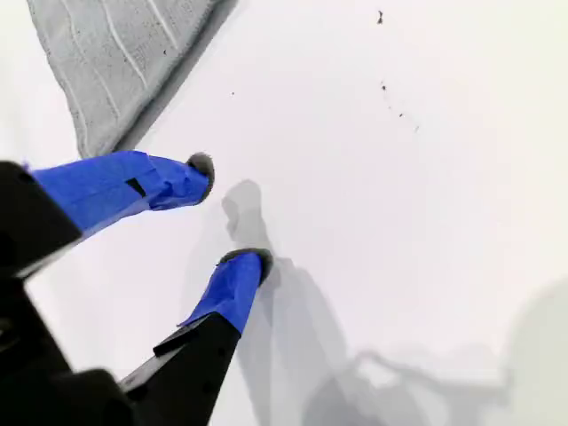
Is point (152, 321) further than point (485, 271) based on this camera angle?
Yes

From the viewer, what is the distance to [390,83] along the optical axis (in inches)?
4.88

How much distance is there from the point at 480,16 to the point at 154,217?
0.496 ft

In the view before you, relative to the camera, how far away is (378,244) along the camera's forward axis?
0.417 ft

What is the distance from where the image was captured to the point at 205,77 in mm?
169

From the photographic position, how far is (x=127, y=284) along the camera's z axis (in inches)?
7.94

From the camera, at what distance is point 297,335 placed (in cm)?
14.6

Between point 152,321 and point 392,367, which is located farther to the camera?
point 152,321

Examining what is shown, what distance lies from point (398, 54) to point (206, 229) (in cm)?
10.0

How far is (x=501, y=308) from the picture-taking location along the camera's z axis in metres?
0.108

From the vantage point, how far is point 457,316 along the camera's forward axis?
115 millimetres

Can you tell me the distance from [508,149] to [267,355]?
10.9 centimetres

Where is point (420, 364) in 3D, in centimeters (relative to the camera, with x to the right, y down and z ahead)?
(4.0, 4.6, 12.1)

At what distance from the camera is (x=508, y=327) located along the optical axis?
107 millimetres

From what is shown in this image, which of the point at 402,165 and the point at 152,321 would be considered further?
the point at 152,321

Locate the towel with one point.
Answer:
[116,53]

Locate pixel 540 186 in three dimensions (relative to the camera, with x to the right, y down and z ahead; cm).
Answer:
(6.3, -0.6, 10.1)
